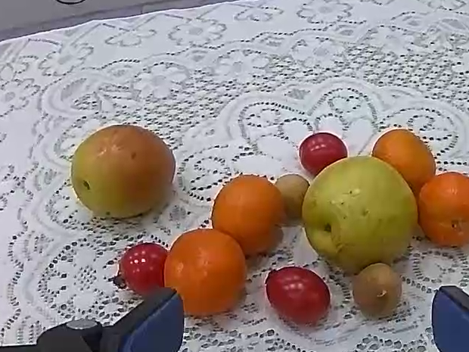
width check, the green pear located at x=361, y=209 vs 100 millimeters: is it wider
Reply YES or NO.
NO
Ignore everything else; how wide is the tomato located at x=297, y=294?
roughly 33 millimeters
